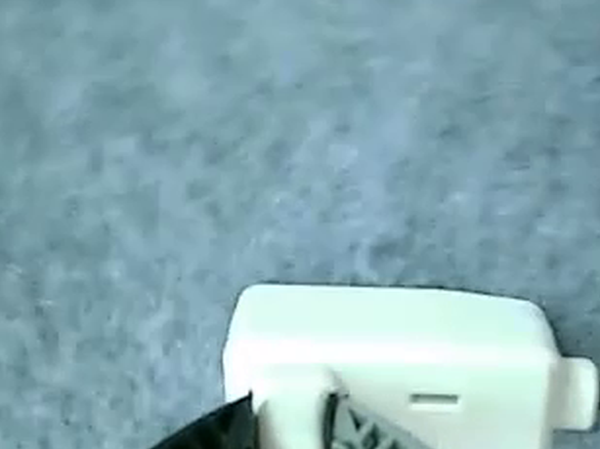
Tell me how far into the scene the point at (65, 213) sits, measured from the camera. about 20.1 cm
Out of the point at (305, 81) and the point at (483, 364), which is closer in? the point at (483, 364)
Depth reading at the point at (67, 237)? about 20.2 cm
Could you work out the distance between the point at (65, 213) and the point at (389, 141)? about 7.4 cm
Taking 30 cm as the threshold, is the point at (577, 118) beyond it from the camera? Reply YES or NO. NO
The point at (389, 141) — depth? about 19.6 cm
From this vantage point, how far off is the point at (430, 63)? about 19.1 cm
